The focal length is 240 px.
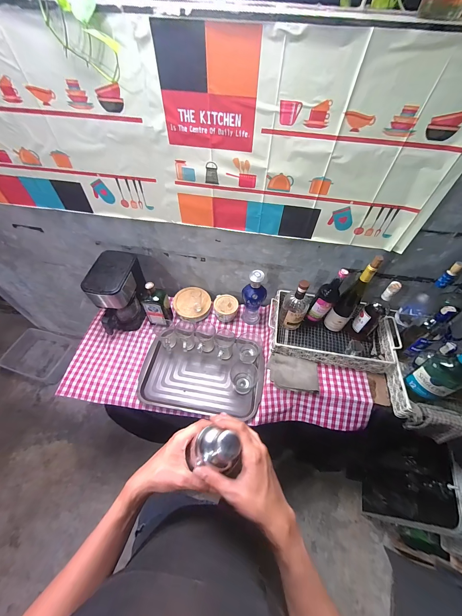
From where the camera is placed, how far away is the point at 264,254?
33.38 inches

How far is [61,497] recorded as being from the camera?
119.7 centimetres

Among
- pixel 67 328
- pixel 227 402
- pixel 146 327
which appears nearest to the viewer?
pixel 227 402

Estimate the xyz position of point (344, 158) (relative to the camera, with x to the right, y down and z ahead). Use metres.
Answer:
(0.272, -0.359, 0.578)

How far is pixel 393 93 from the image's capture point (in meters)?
0.478

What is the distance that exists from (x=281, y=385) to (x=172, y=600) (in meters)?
0.624

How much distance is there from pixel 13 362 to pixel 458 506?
224.8 cm

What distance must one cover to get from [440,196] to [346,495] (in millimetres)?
1350

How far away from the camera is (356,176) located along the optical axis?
60.3 centimetres

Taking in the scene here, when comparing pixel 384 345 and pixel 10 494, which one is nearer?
pixel 384 345

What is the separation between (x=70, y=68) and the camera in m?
0.516

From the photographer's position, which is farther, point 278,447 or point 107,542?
point 278,447

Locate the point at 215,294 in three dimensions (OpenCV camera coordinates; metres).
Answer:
(-0.067, -0.055, 1.023)

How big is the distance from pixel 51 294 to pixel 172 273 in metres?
0.798

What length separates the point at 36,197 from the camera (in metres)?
0.807

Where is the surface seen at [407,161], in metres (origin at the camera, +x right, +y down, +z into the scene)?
(0.412, -0.342, 0.563)

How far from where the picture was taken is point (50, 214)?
2.851 feet

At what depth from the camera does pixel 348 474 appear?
1.237 m

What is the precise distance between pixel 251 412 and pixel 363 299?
583 mm

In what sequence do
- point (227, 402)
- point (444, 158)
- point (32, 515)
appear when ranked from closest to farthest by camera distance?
point (444, 158)
point (227, 402)
point (32, 515)

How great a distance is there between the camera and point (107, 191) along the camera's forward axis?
74.9 centimetres

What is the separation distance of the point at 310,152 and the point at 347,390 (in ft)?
2.337

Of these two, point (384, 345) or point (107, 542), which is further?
point (384, 345)
